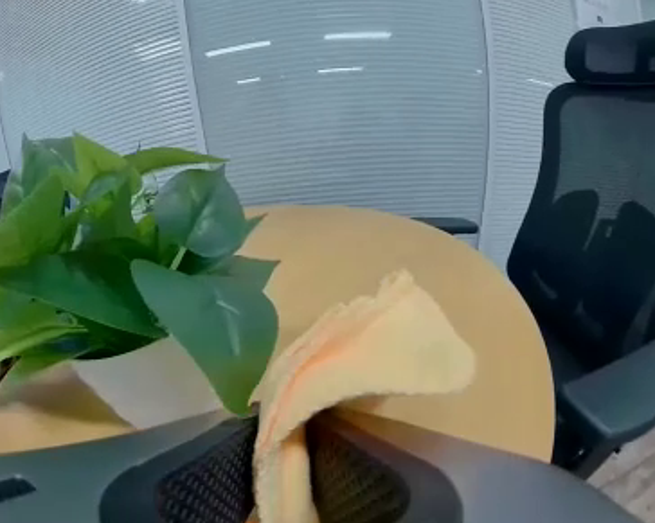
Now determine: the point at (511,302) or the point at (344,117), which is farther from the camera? point at (344,117)
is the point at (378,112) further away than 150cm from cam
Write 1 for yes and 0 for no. 0
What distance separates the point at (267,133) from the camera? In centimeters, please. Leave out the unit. 94.6
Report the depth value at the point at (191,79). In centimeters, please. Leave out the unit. 82.2
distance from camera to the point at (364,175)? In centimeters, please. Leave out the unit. 104.4
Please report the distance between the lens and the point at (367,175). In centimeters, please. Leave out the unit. 104.5
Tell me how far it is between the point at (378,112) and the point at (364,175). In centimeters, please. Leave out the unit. 24.3
